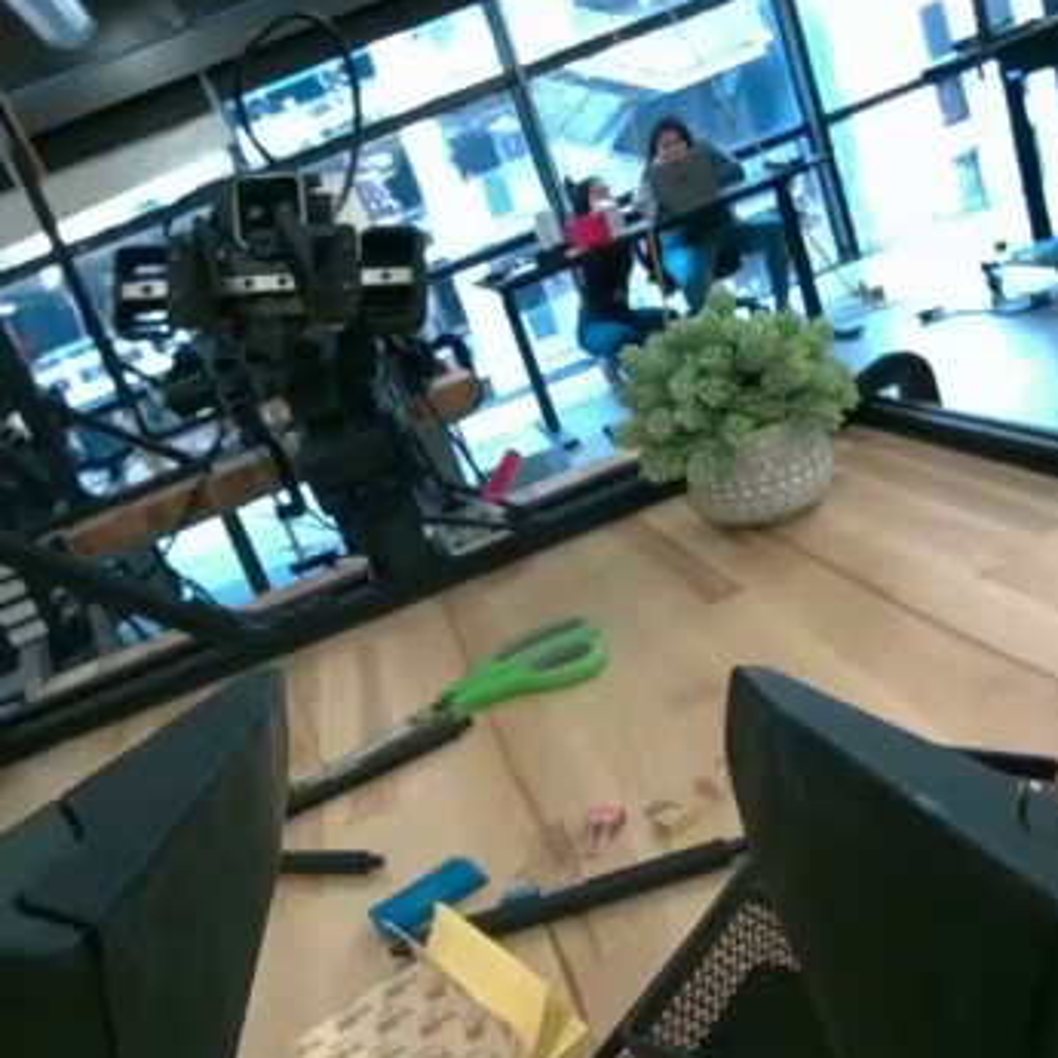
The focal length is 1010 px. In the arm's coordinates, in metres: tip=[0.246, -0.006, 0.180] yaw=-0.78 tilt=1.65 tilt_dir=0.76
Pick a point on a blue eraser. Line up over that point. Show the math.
Blue eraser: at (403, 912)
Where the gripper would land: below the picture
Gap right in the picture ≈ -0.093 m
Gap up in the picture ≈ 0.245 m
Picture right, in the arm's axes = (cos(yaw), sin(yaw)) = (cos(-0.78), sin(-0.78)) = (0.711, -0.703)
Picture up, in the arm's axes = (-sin(yaw), cos(yaw)) = (0.703, 0.711)
Move = gap right × picture right + gap up × picture up = -0.093 × (0.711, -0.703) + 0.245 × (0.703, 0.711) = (0.106, 0.240) m
Target = tip + move = (0.246, -0.006) + (0.106, 0.240) = (0.352, 0.234) m
Length of the move = √(0.106² + 0.240²) = 0.262 m
Already lined up (within 0.02 m)? 0.262 ≥ 0.02, so no
